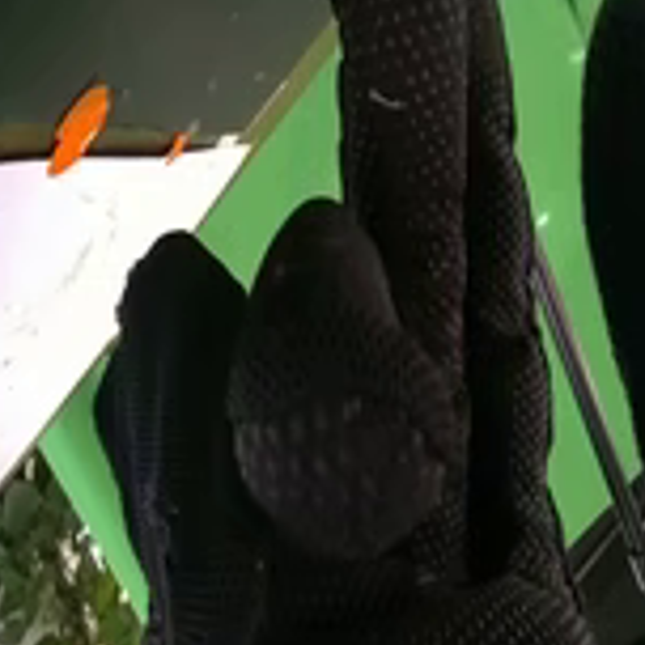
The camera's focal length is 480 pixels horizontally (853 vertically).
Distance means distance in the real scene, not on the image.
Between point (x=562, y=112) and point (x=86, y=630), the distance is 2.81 metres.
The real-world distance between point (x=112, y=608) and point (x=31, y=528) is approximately 0.49 metres.
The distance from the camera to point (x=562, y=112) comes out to 1.20 metres.
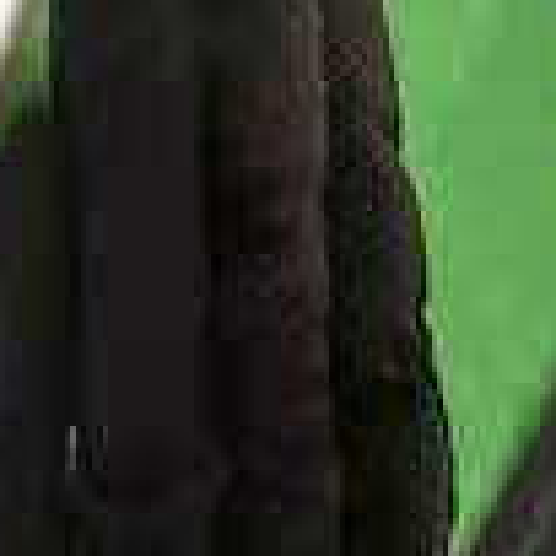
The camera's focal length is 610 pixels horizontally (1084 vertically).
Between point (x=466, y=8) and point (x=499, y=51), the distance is 0.08 metres.
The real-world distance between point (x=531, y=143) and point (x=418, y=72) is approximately 0.25 metres.
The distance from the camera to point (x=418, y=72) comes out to 1.26 metres.
